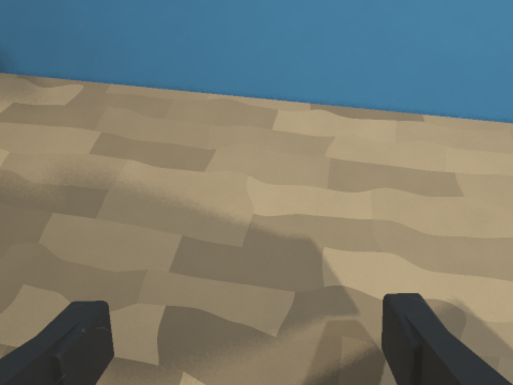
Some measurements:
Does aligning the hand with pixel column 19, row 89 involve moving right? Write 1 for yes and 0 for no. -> 0
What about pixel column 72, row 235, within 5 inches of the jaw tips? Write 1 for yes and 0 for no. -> 1
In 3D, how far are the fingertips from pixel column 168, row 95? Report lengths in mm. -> Roughly 146 millimetres
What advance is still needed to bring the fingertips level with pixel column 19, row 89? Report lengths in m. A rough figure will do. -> Roughly 0.12 metres
